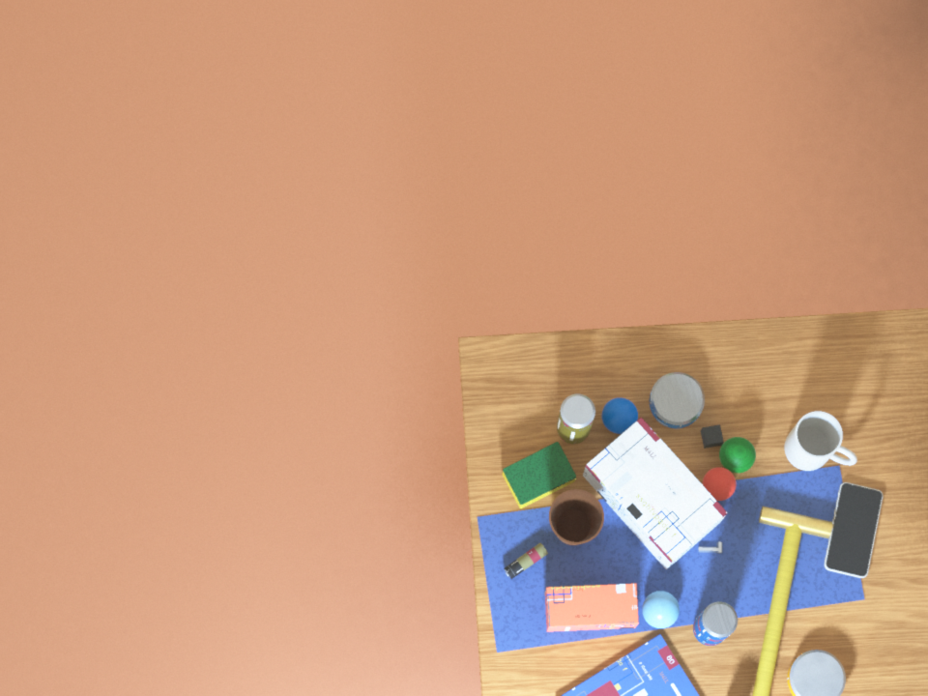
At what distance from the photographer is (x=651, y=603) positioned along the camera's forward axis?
318.1 cm

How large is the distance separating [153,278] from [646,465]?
1.418 metres

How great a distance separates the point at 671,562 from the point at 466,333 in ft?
3.748

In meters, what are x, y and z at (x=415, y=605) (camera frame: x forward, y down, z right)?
(4.075, 0.501, -0.095)

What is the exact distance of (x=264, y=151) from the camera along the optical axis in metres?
4.295

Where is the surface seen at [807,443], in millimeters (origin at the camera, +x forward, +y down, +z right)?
(3287, 149, 539)

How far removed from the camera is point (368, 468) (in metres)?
4.139

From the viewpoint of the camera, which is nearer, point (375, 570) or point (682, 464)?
point (682, 464)

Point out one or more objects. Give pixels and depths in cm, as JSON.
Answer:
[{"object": "sponge", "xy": [538, 475], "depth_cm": 324.0}, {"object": "box", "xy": [653, 493], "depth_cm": 317.6}]

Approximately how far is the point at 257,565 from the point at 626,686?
1.116m

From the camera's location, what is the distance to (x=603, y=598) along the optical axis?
316.3 centimetres

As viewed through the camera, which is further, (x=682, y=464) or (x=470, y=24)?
(x=470, y=24)

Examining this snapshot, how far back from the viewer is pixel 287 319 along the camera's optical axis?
4.211 m

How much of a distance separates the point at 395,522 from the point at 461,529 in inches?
5.11

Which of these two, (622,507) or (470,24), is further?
(470,24)

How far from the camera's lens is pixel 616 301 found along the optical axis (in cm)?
422.1

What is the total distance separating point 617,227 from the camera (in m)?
4.257

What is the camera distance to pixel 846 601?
3.232 m
